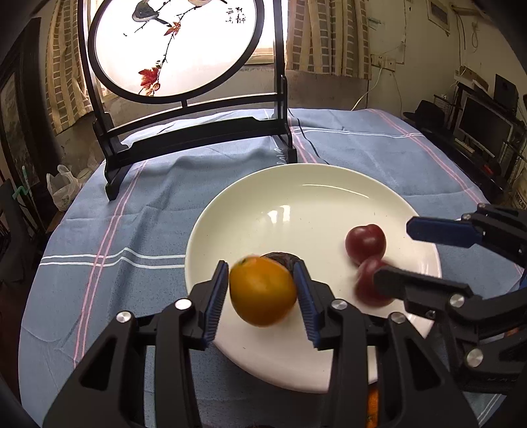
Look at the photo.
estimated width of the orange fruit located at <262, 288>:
3.4 cm
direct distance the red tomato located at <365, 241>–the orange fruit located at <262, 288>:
11.7 cm
